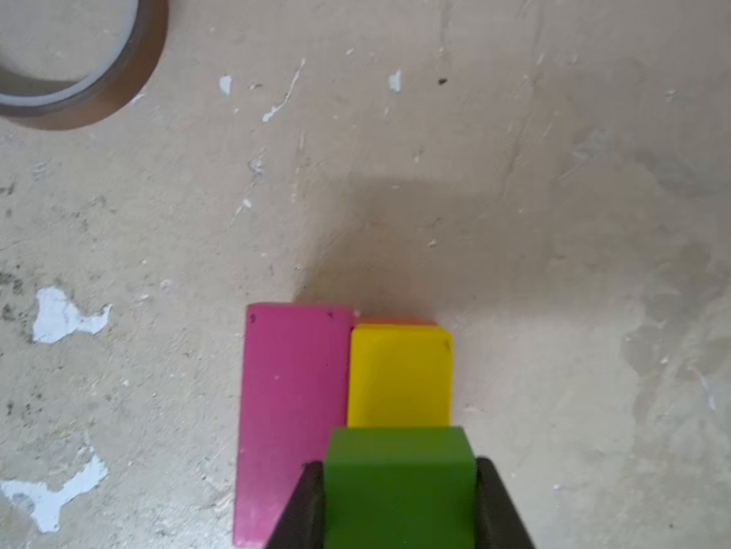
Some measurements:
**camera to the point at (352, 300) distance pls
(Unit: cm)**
17.8 centimeters

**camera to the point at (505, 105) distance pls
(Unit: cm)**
17.6 centimeters

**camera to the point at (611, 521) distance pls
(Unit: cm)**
17.6 centimeters

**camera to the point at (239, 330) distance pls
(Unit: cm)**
18.0 centimeters

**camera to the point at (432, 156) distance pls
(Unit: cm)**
17.7 centimeters

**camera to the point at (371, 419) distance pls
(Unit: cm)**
11.8 centimeters

